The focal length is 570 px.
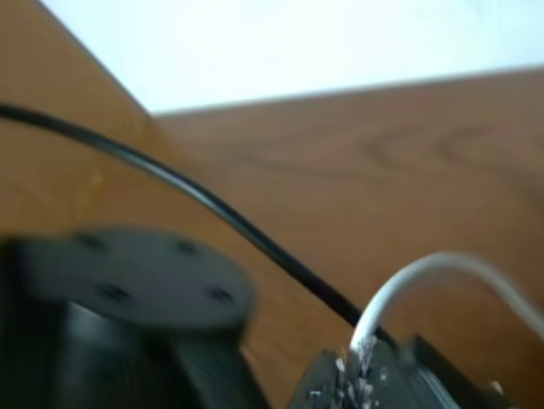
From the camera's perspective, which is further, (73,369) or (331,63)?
(331,63)

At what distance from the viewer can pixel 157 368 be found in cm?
13.3

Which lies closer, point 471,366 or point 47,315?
point 47,315

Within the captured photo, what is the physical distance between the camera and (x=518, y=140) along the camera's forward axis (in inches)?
18.75

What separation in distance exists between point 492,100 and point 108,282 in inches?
18.78

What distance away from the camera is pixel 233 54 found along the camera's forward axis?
74.3 centimetres

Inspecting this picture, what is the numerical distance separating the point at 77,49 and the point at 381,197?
59.0 cm

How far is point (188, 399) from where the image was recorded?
141 mm

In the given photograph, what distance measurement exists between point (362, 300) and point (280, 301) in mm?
87

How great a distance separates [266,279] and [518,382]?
0.867ft

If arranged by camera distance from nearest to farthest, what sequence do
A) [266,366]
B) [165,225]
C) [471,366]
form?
1. [471,366]
2. [266,366]
3. [165,225]

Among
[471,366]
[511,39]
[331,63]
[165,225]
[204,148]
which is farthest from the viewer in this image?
[204,148]

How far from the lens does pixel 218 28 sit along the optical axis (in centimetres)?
71.6

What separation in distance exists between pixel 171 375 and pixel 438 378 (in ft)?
0.23

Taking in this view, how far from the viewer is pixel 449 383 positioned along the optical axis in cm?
14.8

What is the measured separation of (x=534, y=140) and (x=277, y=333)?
0.28 m

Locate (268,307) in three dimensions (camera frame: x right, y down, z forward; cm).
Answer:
(-0.2, 9.5, 52.6)

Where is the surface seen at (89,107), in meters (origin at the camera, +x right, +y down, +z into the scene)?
(-0.282, -0.153, 0.918)

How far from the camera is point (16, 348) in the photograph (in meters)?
0.13

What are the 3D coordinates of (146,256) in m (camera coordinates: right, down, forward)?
(-0.035, 0.015, 0.163)

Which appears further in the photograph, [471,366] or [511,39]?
[511,39]

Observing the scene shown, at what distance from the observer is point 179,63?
2.689 feet

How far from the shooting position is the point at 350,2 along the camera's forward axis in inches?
22.69
